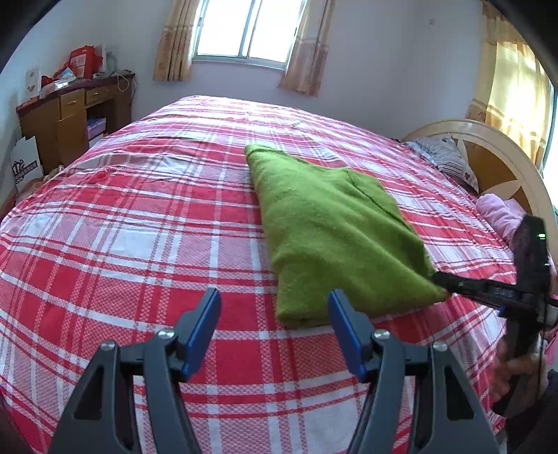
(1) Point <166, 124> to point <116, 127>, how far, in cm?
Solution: 166.0 centimeters.
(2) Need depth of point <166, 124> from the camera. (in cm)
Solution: 45.4 centimeters.
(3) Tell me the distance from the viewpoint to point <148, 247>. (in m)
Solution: 0.176 meters.
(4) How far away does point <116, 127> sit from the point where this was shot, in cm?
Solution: 138.3 centimeters.
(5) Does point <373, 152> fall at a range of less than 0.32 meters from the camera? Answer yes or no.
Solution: No.
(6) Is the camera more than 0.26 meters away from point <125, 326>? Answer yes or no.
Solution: No.
